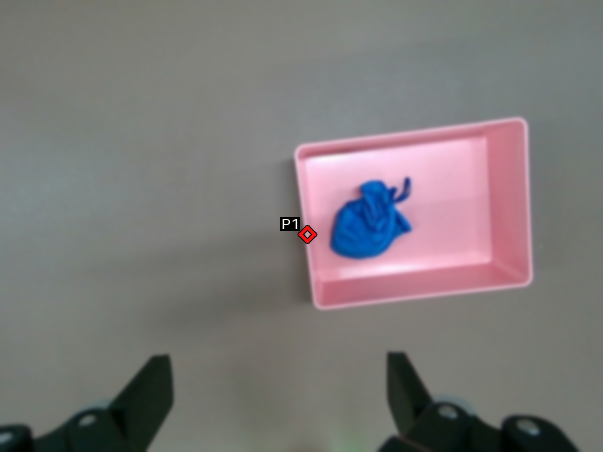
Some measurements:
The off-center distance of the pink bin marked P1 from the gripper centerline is 2.0 cm to the right.
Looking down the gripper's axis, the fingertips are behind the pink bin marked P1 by 38.2 cm.
